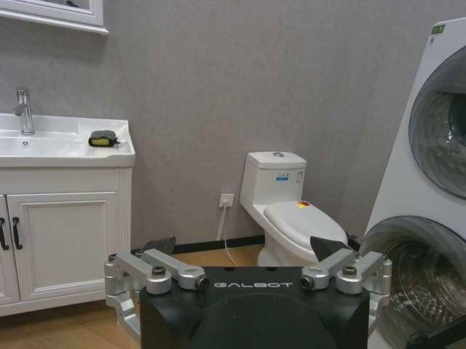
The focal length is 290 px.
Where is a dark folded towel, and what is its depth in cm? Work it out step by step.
Location: (103, 138)
Edge pixels: (89, 138), (117, 138)
Span in the image = 117 - 89 = 28 px
Real span ≈ 10.7 cm
Depth = focal length × real span / span in the image = 290 × 10.7 / 28 = 110.8 cm
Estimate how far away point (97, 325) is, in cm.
120.2
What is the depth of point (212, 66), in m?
1.456
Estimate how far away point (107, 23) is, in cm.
122.1
